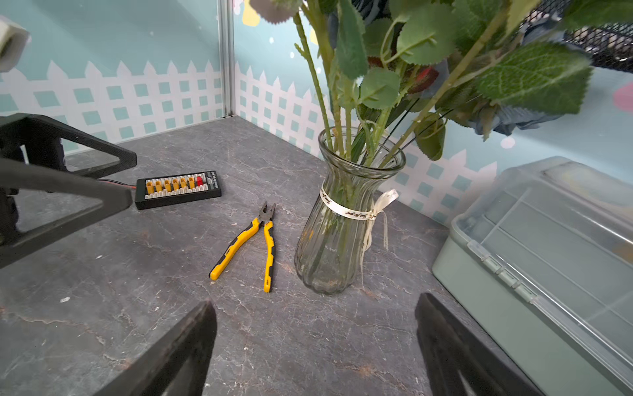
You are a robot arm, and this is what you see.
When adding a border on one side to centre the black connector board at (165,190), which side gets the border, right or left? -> Left
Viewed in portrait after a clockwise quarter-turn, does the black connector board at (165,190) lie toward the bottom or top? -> Top
